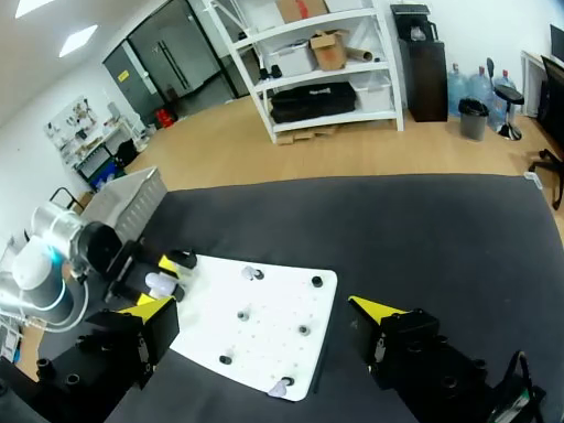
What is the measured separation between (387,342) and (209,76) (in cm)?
455.0

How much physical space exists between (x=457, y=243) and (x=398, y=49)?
7.013 feet

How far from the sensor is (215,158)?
2.356 m

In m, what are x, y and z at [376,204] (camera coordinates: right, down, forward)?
(0.141, -0.011, 0.329)

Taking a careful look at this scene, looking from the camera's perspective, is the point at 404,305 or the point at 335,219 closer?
the point at 404,305

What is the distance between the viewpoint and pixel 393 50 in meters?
1.542

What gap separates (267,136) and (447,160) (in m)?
1.688

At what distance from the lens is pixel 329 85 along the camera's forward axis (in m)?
1.898

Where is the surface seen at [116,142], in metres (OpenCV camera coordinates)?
(-3.430, -1.490, 3.828)

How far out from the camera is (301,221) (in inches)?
14.02

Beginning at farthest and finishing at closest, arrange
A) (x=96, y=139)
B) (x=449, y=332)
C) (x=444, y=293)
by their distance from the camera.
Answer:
(x=96, y=139) → (x=444, y=293) → (x=449, y=332)

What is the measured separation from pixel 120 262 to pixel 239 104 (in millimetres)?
3634

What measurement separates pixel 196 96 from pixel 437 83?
13.352 feet

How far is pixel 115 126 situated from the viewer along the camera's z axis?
3.796 metres

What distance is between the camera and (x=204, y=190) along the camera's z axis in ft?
1.717

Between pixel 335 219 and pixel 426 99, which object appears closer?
pixel 335 219

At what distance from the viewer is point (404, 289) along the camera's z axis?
0.232m

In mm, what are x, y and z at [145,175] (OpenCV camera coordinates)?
(-380, -105, 572)

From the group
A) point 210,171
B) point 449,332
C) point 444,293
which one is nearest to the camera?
point 449,332

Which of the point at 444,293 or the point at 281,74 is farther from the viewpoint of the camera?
the point at 281,74

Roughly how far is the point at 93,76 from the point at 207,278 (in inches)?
216.93

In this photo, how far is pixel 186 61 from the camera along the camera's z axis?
10.998 ft

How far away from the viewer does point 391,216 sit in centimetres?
30.5
